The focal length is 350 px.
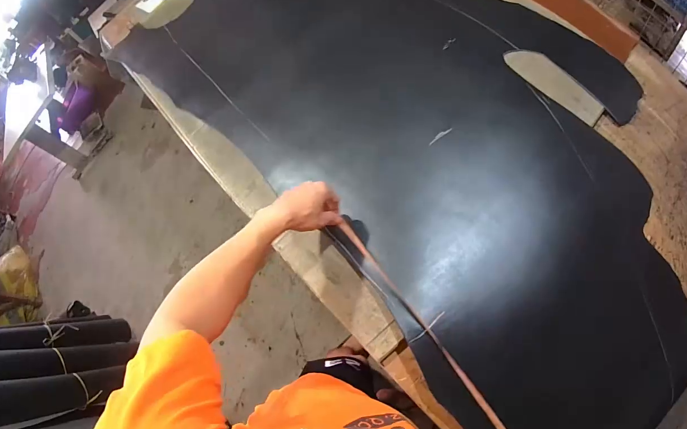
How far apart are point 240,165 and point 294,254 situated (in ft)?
0.818

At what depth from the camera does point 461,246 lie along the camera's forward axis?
0.590 meters

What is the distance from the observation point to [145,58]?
3.217 ft

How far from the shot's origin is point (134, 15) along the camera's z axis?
116.4cm

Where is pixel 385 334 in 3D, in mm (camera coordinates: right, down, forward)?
(75, 208, 576)

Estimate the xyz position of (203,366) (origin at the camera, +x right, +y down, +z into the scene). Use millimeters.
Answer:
(-126, 134, 269)

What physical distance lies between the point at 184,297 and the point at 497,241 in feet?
1.732

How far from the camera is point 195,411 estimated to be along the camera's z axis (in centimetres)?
20.1

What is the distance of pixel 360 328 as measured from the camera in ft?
1.954

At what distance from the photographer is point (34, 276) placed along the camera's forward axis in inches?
74.34

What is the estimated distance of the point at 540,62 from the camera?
0.695 metres

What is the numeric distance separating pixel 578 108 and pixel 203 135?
90.6cm

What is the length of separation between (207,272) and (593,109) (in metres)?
0.865

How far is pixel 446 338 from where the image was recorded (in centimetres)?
53.5

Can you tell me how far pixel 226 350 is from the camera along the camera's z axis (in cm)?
145.7

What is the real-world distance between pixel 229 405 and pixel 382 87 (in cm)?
151.3

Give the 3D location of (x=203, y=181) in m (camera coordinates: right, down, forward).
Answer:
(-0.742, -0.190, 1.727)
